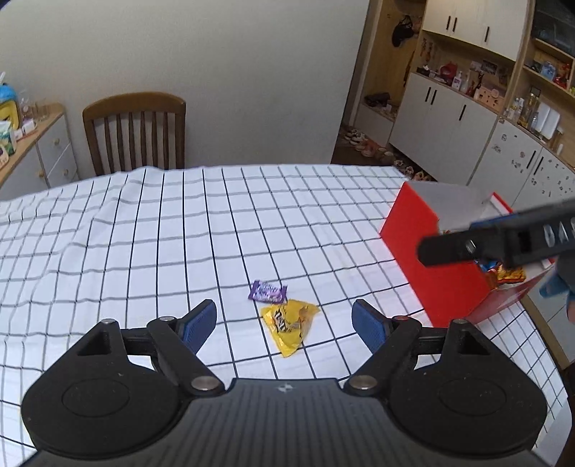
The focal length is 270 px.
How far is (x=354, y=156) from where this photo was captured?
2.397 meters

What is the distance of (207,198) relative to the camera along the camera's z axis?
0.417 m

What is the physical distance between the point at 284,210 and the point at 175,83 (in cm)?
79.4

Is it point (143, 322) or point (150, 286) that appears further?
point (150, 286)

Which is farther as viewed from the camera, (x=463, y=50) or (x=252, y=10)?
(x=463, y=50)

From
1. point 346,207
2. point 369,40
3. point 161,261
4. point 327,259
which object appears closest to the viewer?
point 161,261

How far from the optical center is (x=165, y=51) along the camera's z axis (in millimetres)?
725

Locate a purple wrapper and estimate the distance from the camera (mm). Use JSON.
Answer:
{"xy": [267, 291], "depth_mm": 301}

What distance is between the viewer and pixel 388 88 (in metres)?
2.512

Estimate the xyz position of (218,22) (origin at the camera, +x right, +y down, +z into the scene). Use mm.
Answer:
(-240, -788, 719)

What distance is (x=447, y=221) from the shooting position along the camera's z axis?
438mm

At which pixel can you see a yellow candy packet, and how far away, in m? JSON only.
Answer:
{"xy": [289, 325], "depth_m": 0.252}

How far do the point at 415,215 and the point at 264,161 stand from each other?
1003 millimetres

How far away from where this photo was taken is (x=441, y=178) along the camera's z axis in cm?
188.4

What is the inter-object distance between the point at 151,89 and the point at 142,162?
11.56 inches

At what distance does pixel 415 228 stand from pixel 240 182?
0.299 metres

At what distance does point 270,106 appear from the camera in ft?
3.447

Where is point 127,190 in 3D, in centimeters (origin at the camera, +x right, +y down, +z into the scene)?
(-26.0, -8.2, 38.7)

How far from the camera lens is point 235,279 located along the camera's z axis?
1.031 ft
